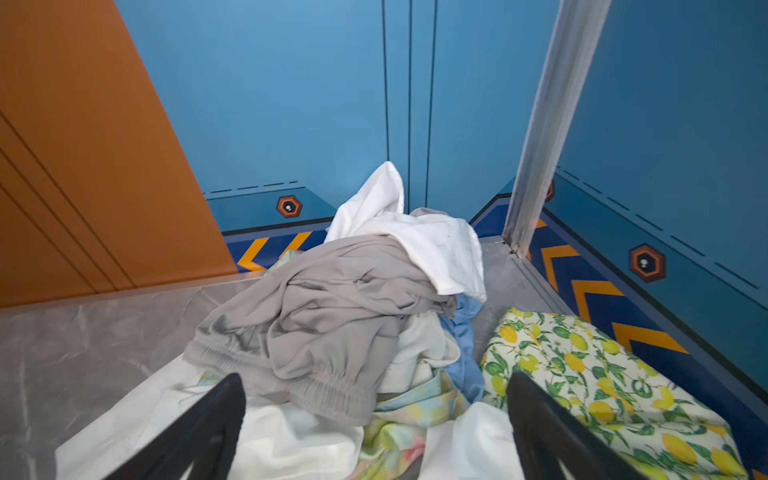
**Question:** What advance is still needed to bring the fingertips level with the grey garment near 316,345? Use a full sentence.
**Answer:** Along the tool axis, the grey garment near 316,345 sits beyond the tool tip by 0.130 meters.

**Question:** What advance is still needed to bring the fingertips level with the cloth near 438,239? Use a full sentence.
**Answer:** Along the tool axis, the cloth near 438,239 sits beyond the tool tip by 0.226 meters.

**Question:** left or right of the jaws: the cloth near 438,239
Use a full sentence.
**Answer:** With the gripper as reference, the cloth near 438,239 sits to the right.

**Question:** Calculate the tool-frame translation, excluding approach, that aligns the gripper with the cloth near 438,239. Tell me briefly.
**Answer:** Move the gripper 0.080 meters right and 0.066 meters down.

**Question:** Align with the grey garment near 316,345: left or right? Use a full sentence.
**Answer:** To bring the tool in line with the grey garment near 316,345, nudge it left.

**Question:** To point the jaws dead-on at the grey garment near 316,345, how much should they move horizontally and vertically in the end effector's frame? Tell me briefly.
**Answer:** Shift 0.056 meters left and 0.127 meters down.

